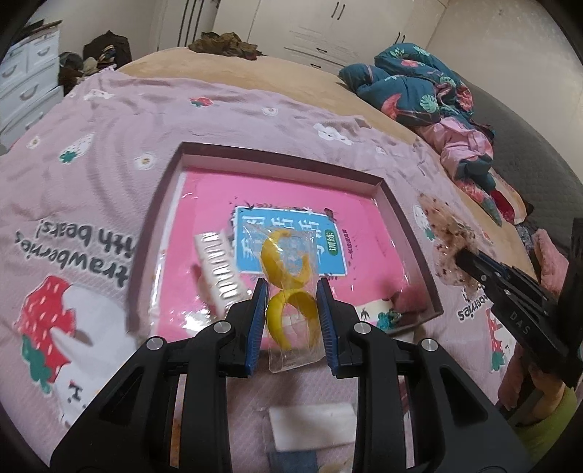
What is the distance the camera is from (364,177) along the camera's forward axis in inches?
12.83

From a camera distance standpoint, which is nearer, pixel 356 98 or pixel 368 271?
pixel 368 271

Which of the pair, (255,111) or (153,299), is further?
(255,111)

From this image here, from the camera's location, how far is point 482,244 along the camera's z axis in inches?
15.14

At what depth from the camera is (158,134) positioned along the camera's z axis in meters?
0.276

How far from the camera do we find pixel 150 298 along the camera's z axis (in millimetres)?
157

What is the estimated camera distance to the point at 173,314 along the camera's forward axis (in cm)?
15.9

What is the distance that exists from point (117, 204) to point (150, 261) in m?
0.088

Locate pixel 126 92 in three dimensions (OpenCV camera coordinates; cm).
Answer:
(-37.9, -32.0, 33.6)

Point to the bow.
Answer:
(452,240)

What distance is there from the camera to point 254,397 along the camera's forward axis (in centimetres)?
13.6

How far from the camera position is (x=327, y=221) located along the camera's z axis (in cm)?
27.8

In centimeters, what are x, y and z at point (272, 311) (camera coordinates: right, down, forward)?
(-1.0, 4.1, 11.0)

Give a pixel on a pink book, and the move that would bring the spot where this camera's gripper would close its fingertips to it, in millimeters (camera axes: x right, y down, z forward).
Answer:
(292, 204), offset (1, -69, 149)

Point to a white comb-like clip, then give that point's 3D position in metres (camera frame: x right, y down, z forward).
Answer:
(219,269), at (-0.053, 0.028, 0.159)

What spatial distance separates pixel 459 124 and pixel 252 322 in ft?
3.586

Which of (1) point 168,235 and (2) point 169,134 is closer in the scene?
(1) point 168,235

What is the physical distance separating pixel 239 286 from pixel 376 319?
15.1cm

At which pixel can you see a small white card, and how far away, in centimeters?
[313, 422], 11.9 centimeters

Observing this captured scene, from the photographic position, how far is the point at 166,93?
1.187ft

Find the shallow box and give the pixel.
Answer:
[405,227]

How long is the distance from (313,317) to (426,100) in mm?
1119
